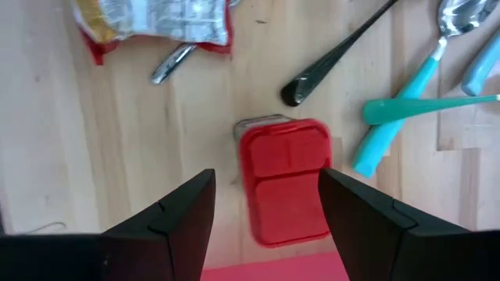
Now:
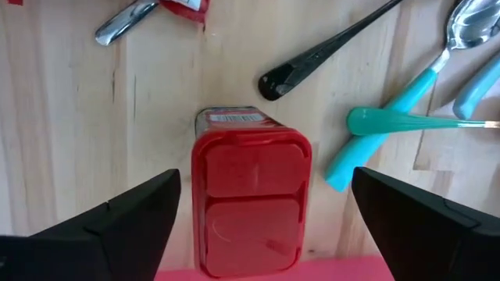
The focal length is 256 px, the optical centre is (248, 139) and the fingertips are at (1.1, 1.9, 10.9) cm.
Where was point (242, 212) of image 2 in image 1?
[282, 187]
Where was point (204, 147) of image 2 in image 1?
[247, 139]
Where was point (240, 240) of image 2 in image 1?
[284, 210]
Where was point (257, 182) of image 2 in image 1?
[291, 162]
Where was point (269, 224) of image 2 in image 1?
[305, 195]
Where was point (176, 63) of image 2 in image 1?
[213, 88]
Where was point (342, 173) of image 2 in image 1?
[367, 161]
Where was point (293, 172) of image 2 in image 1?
[317, 151]
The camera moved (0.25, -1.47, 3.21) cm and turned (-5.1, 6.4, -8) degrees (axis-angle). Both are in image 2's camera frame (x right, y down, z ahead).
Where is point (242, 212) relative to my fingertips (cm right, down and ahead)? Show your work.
Match in image 1: (282, 187)
Lens distortion: small
Without the rotation = (282, 187) rotated by (5.1, -6.4, 8) degrees = (248, 166)
Shift in y = 166 − 212 = -46 px
Pixels from centre = 166 − 139 = 27 px
Depth = (focal length × move down − pixels from centre × move ahead) / shift = (256 × (-1.47) − 27 × 3.21) / (-46) = (-376.32 − 86.67) / (-46) = -462.99 / (-46) = 10.1 cm
Right of the camera = (x − centre x) × depth / focal length = (242 − 248) × 10.1 / 256 = -0.2 cm
Down from the camera = (y − centre y) × depth / focal length = (212 − 139) × 10.1 / 256 = 2.9 cm
From the fingertips = (right, down, depth) − fingertips = (-0.2, 2.9, 10.1) − (1.1, 1.9, 10.9) = (-1.3, 1.0, -0.8) cm
Would closing now pinch that exact spot? yes
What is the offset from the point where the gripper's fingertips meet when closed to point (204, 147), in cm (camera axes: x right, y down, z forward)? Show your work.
Match in image 1: (247, 139)
Lens distortion: small
Without the rotation = (247, 139) rotated by (5.1, -6.4, 8) degrees = (220, 114)
Shift in y = 114 − 147 = -33 px
Pixels from centre = 114 − 139 = -25 px
Depth = (focal length × move down − pixels from centre × move ahead) / shift = (256 × (-1.47) − (-25) × 3.21) / (-33) = (-376.32 − (-80.25)) / (-33) = -296.07 / (-33) = 9.0 cm
Right of the camera = (x − centre x) × depth / focal length = (204 − 248) × 9.0 / 256 = -1.5 cm
Down from the camera = (y − centre y) × depth / focal length = (147 − 139) × 9.0 / 256 = 0.3 cm
From the fingertips = (right, down, depth) − fingertips = (-1.5, 0.3, 9.0) − (1.1, 1.9, 10.9) = (-2.6, -1.6, -1.9) cm
Would closing now pinch that exact spot? no
